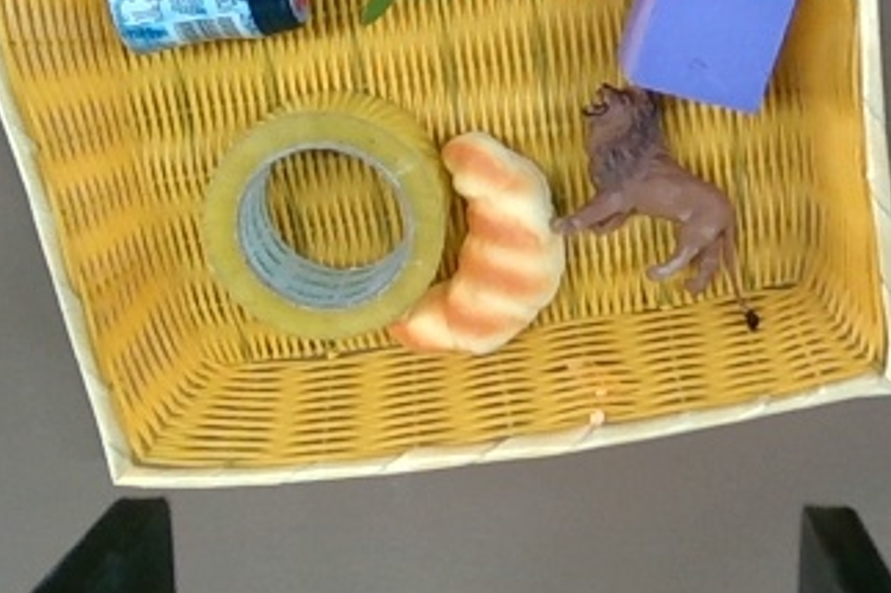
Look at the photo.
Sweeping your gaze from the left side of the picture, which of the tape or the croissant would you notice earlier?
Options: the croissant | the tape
the tape

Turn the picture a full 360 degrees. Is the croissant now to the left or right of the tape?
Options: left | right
right

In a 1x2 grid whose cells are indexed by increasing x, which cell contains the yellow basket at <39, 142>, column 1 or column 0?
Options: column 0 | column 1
column 0

